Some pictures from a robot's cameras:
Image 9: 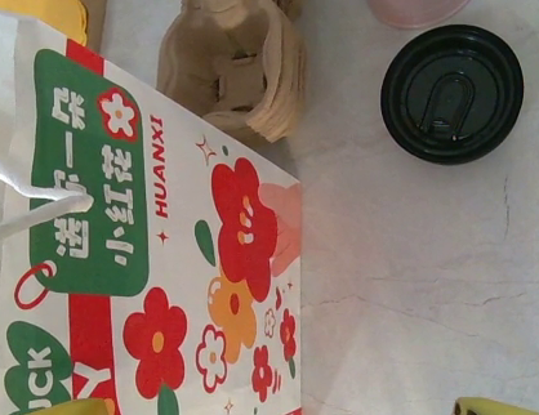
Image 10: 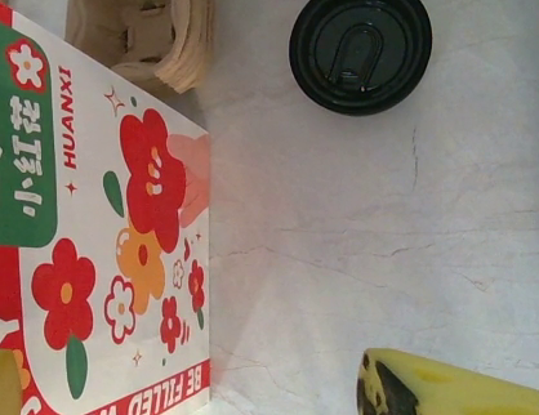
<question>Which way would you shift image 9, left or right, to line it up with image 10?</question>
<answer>Left</answer>
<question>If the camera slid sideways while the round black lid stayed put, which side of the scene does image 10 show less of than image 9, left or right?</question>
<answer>Left</answer>
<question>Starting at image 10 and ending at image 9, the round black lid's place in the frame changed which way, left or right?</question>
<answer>Right</answer>
